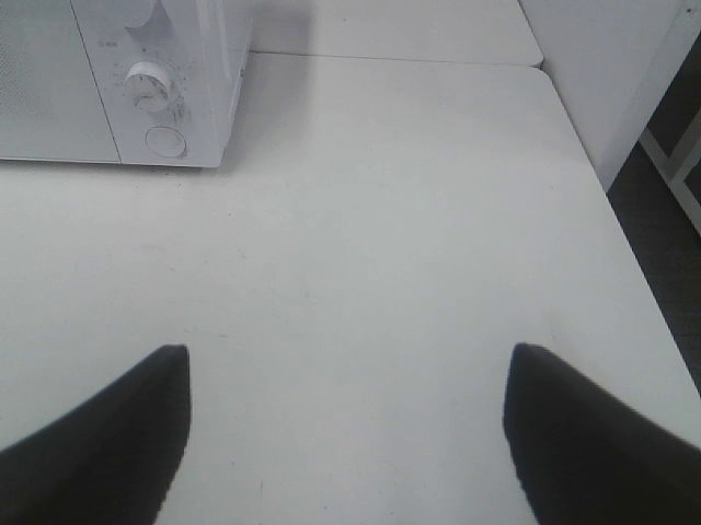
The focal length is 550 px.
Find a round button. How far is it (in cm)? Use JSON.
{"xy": [164, 141], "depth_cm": 50.3}
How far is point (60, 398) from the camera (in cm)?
38.8
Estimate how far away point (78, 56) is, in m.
0.439
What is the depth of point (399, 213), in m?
0.527
